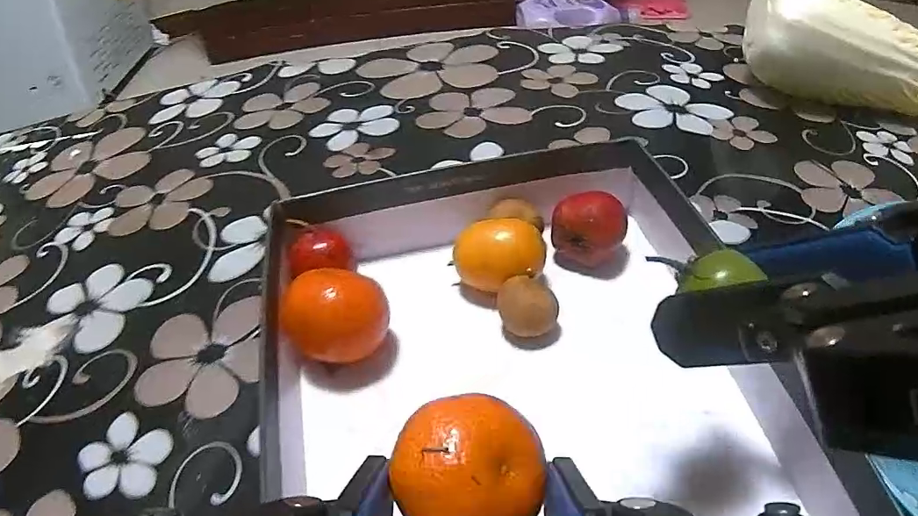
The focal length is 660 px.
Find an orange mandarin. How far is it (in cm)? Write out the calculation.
Location: (468, 472)
Edges: (391, 487), (546, 459)
Apparent span = √((546 − 391)² + (487 − 459)²) = 158 px
Physical span ≈ 3.5 cm
Depth = focal length × physical span / apparent span = 660 × 3.5 / 158 = 14.6 cm
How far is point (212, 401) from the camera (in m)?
0.259
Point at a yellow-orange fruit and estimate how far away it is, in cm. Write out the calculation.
Location: (500, 253)
Edges: (458, 270), (539, 232)
Apparent span = √((539 − 458)² + (270 − 232)²) = 89 px
Physical span ≈ 3.7 cm
Depth = focal length × physical span / apparent span = 660 × 3.7 / 89 = 27.4 cm
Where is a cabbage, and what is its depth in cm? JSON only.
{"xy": [858, 55], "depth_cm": 36.2}
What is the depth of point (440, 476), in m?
0.137
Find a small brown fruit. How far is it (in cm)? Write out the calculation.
Location: (527, 307)
Edges: (527, 275), (527, 344)
Apparent span = 344 − 275 = 69 px
Physical span ≈ 2.7 cm
Depth = focal length × physical span / apparent span = 660 × 2.7 / 69 = 25.8 cm
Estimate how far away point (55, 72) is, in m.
1.412
